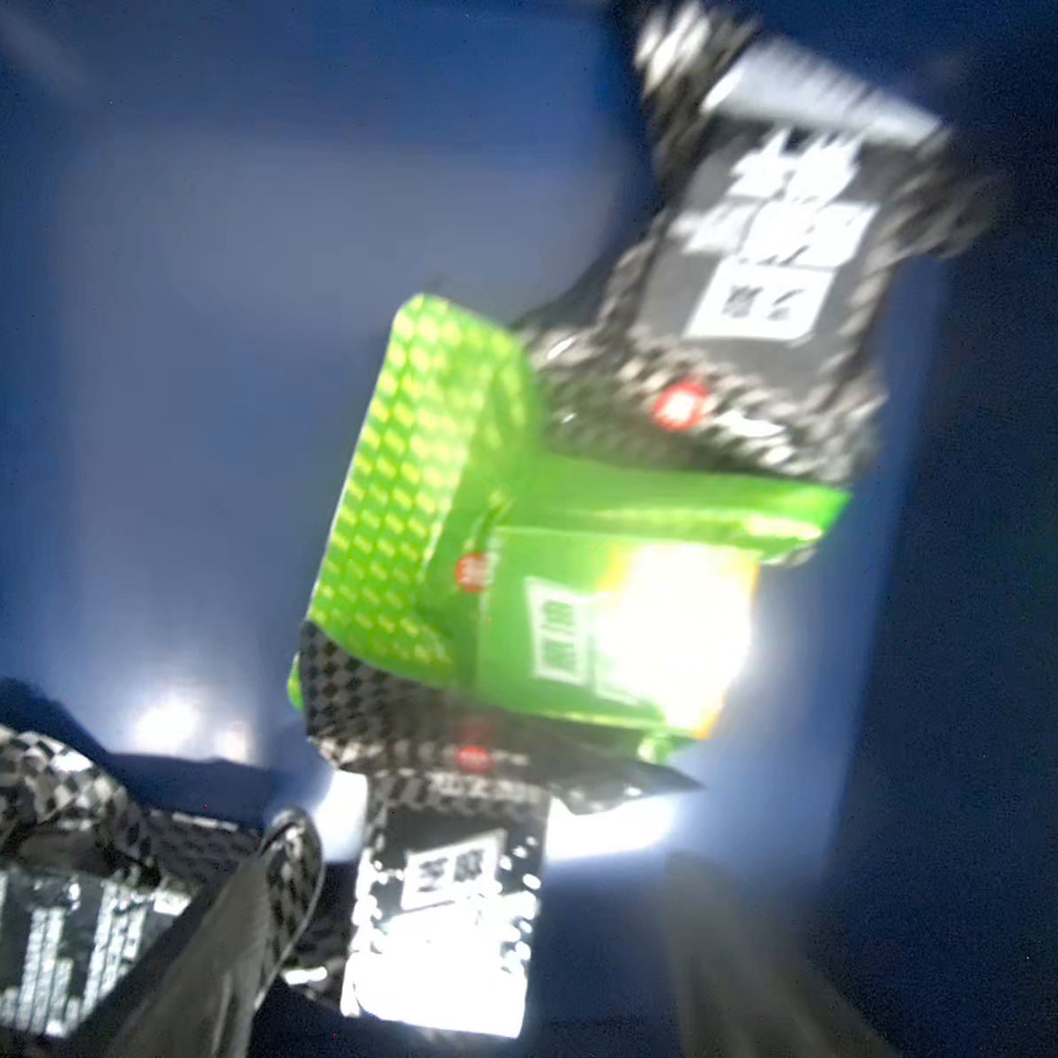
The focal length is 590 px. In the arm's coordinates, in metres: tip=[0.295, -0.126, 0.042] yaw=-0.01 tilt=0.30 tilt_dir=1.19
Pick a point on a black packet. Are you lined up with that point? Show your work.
Black packet: at (450, 906)
Where the gripper would land: (466, 838)
Gap right in the image ≈ -0.003 m
Gap up in the image ≈ -0.012 m
Image right, in the arm's axes = (cos(yaw), sin(yaw)) = (cos(-0.01), sin(-0.01)) = (1.000, -0.010)
Image up, in the arm's axes = (-sin(yaw), cos(yaw)) = (0.010, 1.000)
Move = gap right × image right + gap up × image up = -0.003 × (1.000, -0.010) + (-0.012) × (0.010, 1.000) = (-0.003, -0.012) m
Target = tip + move = (0.295, -0.126) + (-0.003, -0.012) = (0.292, -0.138) m
Distance to move = √((-0.003)² + (-0.012)²) = 0.012 m
Lined up (within 0.02 m)? 0.012 < 0.02, so yes
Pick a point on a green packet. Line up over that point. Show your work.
Green packet: at (551, 596)
Where the gripper would land: (466, 838)
Gap right in the image ≈ 0.014 m
Gap up in the image ≈ 0.041 m
Image right, in the arm's axes = (cos(yaw), sin(yaw)) = (cos(-0.01), sin(-0.01)) = (1.000, -0.010)
Image up, in the arm's axes = (-sin(yaw), cos(yaw)) = (0.010, 1.000)
Move = gap right × image right + gap up × image up = 0.014 × (1.000, -0.010) + 0.041 × (0.010, 1.000) = (0.014, 0.041) m
Target = tip + move = (0.295, -0.126) + (0.014, 0.041) = (0.309, -0.085) m
Distance to move = √(0.014² + 0.041²) = 0.043 m
Lined up before moving (within 0.02 m)? 0.043 ≥ 0.02, so no
